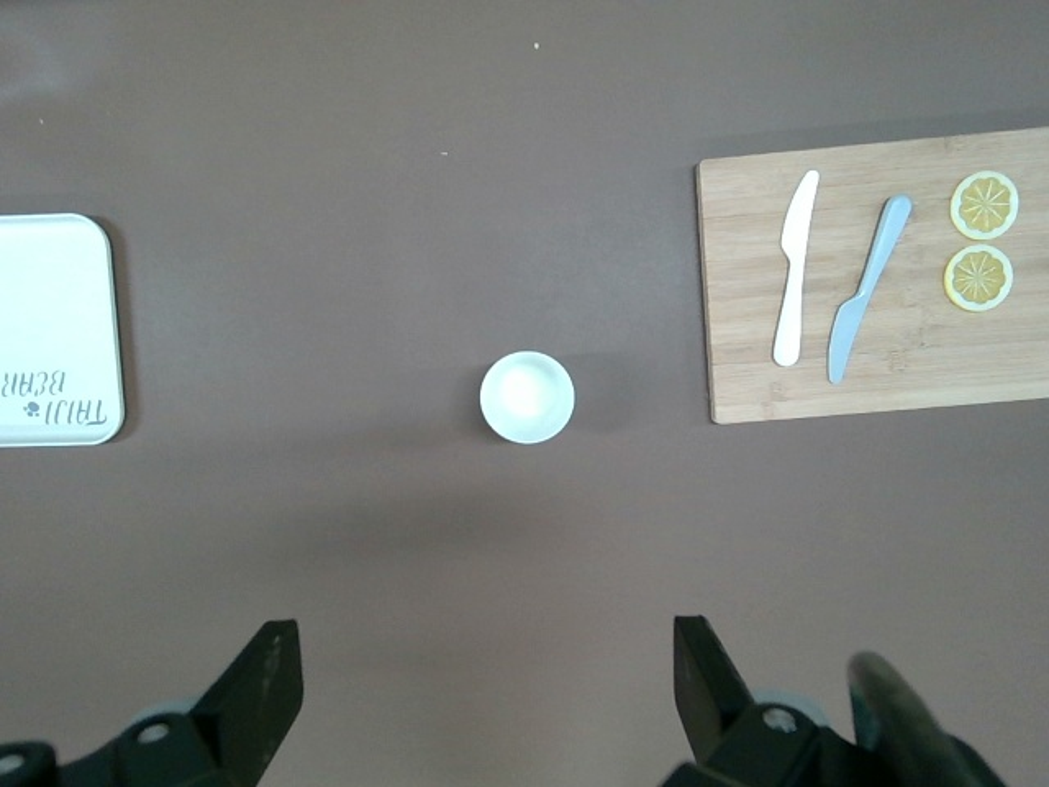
The estimated width of the cup is eight centimetres.
